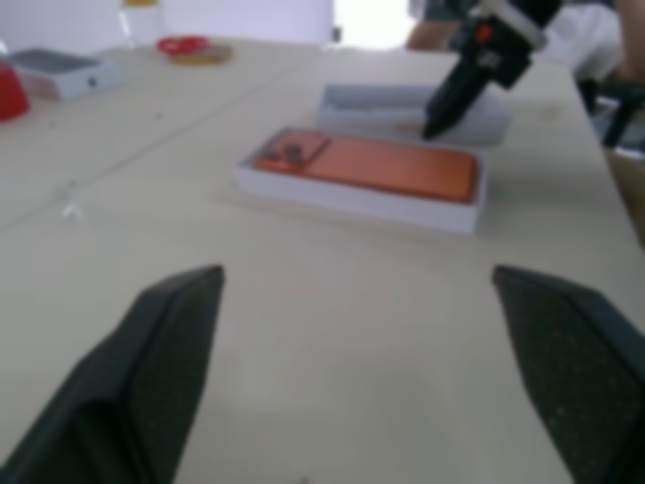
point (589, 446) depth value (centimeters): 6.7
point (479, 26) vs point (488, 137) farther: point (488, 137)
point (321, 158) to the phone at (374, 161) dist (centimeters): 3.9
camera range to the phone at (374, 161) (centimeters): 29.2
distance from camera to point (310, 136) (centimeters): 32.7
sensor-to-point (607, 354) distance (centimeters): 6.3
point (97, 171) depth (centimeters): 33.1
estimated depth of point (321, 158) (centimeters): 29.8
